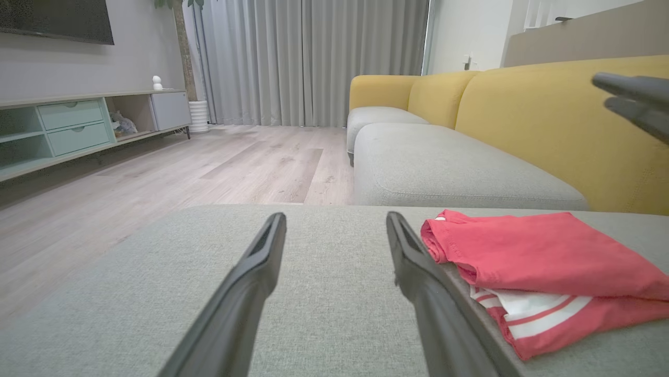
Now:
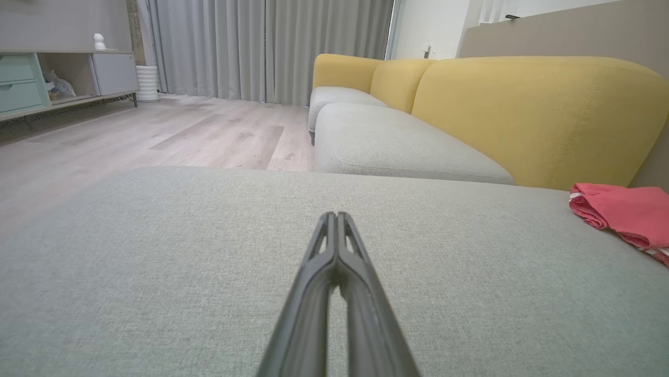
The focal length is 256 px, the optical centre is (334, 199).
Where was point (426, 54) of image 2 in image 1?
[467, 66]
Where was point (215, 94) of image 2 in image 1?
[258, 122]
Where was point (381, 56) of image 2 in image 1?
[417, 72]
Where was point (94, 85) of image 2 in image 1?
[153, 121]
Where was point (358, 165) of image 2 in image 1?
[405, 192]
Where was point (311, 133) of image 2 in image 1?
[350, 154]
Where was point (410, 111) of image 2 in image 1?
[453, 126]
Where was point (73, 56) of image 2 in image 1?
[135, 97]
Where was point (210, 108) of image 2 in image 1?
[254, 135]
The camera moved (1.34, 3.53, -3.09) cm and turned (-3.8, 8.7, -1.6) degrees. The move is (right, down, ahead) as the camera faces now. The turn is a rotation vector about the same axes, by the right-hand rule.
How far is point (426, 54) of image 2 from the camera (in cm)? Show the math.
Match in image 1: (467, 66)
Lens distortion: small
With the camera's turn undone = (467, 66) rotated by (3.8, -8.7, 1.6) degrees = (428, 57)
Shift in y = 57 − 54 = 3 px, too small to triangulate
Estimated depth ≈ 212.3 cm
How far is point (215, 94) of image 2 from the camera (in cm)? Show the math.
Match in image 1: (258, 122)
Lens distortion: small
With the camera's turn undone = (258, 122) rotated by (3.8, -8.7, 1.6) degrees = (214, 95)
Shift in x = 214 − 215 = -1 px, too small to triangulate
Estimated depth ≈ 335.2 cm
